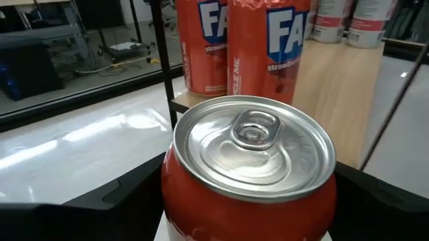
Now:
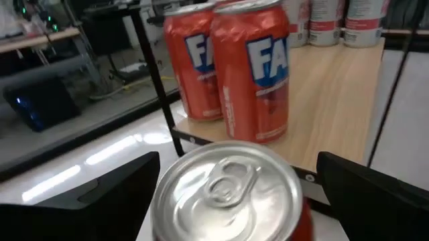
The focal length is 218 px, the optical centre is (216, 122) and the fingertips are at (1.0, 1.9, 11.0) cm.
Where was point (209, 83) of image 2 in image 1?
[216, 56]
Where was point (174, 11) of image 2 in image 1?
out of view
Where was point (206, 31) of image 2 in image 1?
[222, 0]
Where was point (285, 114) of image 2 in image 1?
[290, 95]
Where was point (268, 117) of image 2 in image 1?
[274, 95]
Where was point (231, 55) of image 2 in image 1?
[249, 23]
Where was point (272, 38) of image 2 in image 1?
[294, 10]
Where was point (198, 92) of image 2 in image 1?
[203, 64]
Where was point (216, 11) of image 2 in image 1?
out of view
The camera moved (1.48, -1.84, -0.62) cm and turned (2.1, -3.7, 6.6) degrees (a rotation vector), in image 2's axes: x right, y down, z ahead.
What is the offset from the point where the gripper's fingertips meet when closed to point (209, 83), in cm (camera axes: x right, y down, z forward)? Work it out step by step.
Same point in image 1: (216, 56)
Lens distortion: small
With the camera's turn undone = (216, 56) rotated by (-2.1, 3.7, -6.6) degrees = (223, 64)
Shift in y = 64 - 83 = -19 px
Pixels from centre = 64 - 122 = -58 px
Depth = (focal length * move down - pixels from centre * move ahead) / shift = (218 * (-1.84) - (-58) * (-0.62)) / (-19) = (-401.12 - 35.96) / (-19) = -437.08 / (-19) = 23.0 cm
Right of the camera = (x - centre x) * depth / focal length = (209 - 216) * 23.0 / 218 = -0.7 cm
Down from the camera = (y - centre y) * depth / focal length = (83 - 122) * 23.0 / 218 = -4.1 cm
Offset = (right, down, depth) - fingertips = (-0.7, -4.1, 23.0) - (1.0, 1.9, 11.0) = (-1.7, -6.0, 12.0) cm
Between the fingers? no
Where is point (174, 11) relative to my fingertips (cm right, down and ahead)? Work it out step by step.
Same point in image 1: out of view, so can't triangulate
Depth ≈ 21.6 cm
Right of the camera ≈ -4.2 cm
Down from the camera ≈ -11.2 cm
Offset = (right, down, depth) - fingertips = (-4.2, -11.2, 21.6) - (1.0, 1.9, 11.0) = (-5.2, -13.1, 10.6) cm
Between the fingers? no
